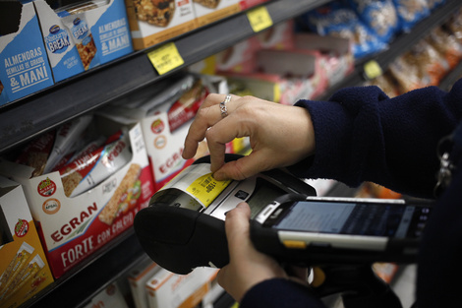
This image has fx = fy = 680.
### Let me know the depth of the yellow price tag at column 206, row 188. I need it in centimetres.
69.0

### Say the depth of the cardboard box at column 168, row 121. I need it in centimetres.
84.1

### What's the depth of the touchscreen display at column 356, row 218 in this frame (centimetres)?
59.8

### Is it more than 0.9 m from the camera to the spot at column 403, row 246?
No.

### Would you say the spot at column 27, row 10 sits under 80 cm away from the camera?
Yes.

